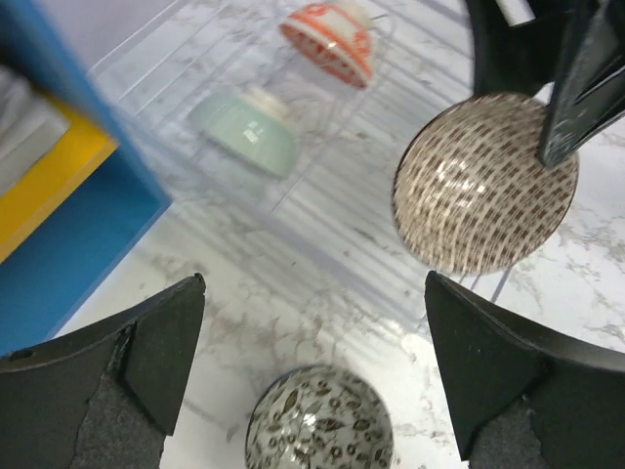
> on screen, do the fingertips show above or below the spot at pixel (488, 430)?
Above.
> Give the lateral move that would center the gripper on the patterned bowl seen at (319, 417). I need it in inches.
Right: 0.1 inches.
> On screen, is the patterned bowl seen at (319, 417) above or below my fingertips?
Below.
